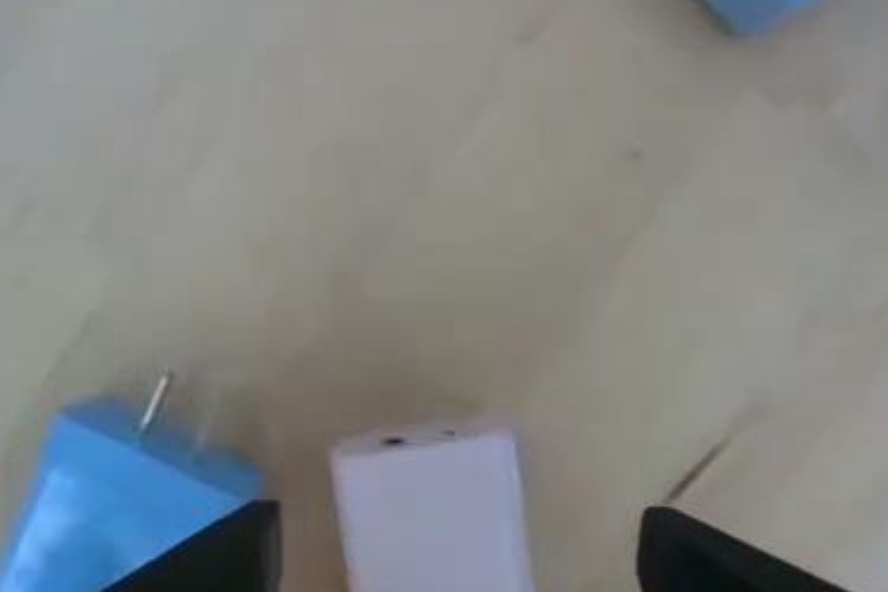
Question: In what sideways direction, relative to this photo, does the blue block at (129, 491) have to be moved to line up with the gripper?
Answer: right

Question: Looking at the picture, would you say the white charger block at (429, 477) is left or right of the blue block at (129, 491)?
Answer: right

